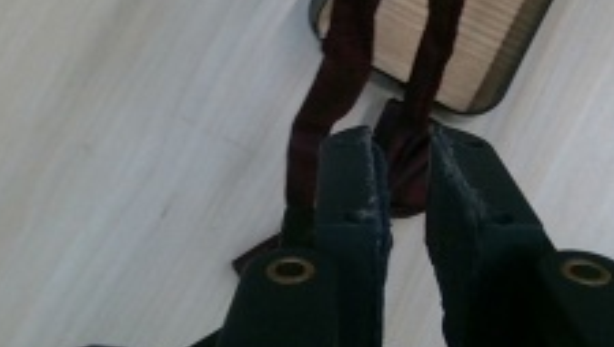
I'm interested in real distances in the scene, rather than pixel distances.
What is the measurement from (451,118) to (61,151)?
0.197m

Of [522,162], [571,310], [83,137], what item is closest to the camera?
[571,310]

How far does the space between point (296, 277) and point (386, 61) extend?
226mm

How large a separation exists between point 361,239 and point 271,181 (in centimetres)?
22.0

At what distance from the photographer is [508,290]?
0.077 m

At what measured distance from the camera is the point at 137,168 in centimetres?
30.5

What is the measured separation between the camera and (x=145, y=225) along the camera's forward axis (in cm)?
30.3

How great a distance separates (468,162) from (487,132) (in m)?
0.207

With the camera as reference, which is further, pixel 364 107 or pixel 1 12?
pixel 1 12

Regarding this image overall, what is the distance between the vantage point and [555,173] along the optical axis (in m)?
0.284

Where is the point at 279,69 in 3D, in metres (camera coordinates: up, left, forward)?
(0.053, 0.013, 0.300)

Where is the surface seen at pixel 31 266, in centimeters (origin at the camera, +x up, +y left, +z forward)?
(-4.6, 13.7, 30.8)

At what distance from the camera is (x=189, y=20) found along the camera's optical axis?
12.08 inches

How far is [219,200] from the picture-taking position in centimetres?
30.0

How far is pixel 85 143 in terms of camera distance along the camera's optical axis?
1.012 feet

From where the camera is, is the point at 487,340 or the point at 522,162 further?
the point at 522,162

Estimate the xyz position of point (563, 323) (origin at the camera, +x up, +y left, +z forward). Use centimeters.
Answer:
(-1.6, -2.8, 6.3)

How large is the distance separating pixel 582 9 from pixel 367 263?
264mm

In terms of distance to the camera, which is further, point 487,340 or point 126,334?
point 126,334

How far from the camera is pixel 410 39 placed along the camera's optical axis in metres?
0.285

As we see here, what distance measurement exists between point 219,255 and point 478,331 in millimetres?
229

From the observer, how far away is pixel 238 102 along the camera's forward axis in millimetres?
302

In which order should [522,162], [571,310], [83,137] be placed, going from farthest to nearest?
[83,137]
[522,162]
[571,310]
